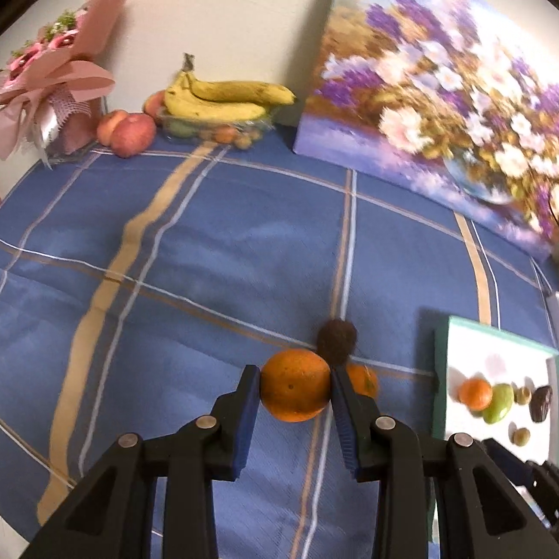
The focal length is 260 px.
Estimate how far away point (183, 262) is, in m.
0.243
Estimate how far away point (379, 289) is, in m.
0.268
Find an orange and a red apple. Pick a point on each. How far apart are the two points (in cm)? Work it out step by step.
Orange: pixel (296, 377), depth ≈ 10.8 cm
Red apple: pixel (136, 133), depth ≈ 28.1 cm
Offset in the image plane ≈ 36.5 cm
Depth offset = 28.1 − 10.8 = 17.3 cm
Straight-line distance = √(offset in the image plane² + depth offset²) = √(36.5² + 17.3²) = 40.4 cm
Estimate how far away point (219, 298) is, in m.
0.234
